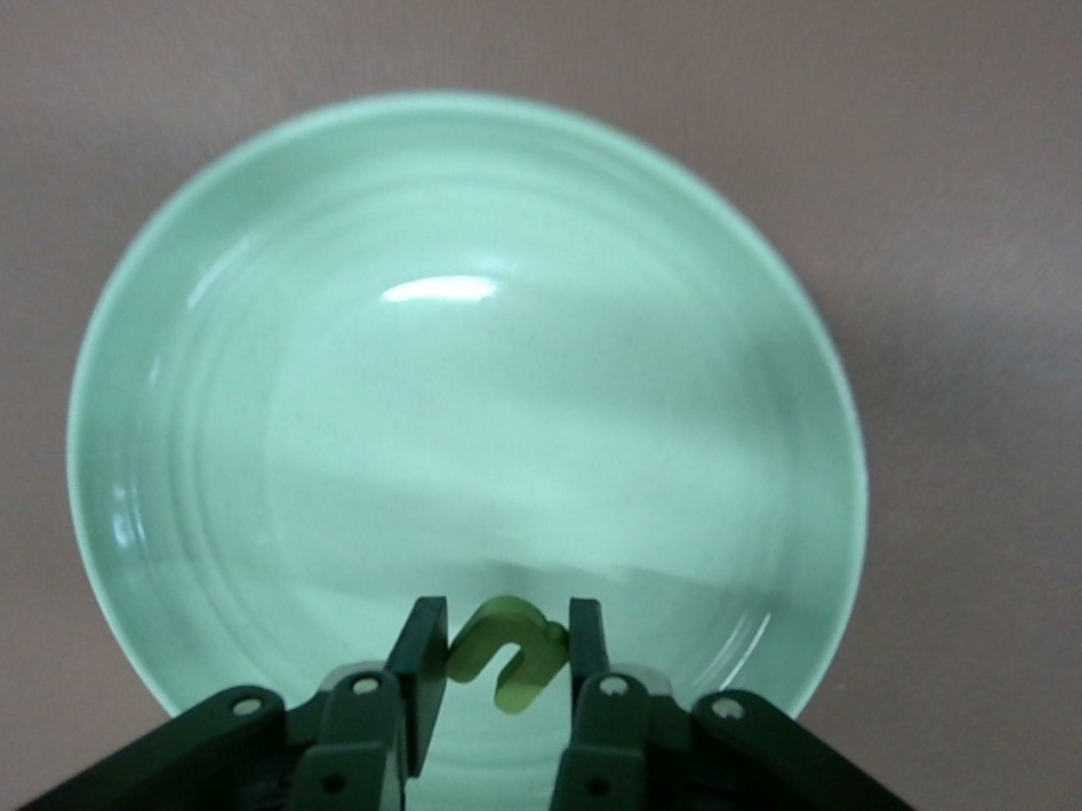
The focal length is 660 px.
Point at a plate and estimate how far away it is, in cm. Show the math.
Pixel: (452, 345)
Edge pixels: (71, 402), (851, 402)
Size in the image = 851 - 71 = 780 px
True size ≈ 18.7 cm
Depth = focal length · true size / size in the image = 660 · 18.7 / 780 = 15.8 cm
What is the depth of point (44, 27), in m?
0.170
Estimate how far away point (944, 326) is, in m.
0.167
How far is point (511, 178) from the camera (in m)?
0.158
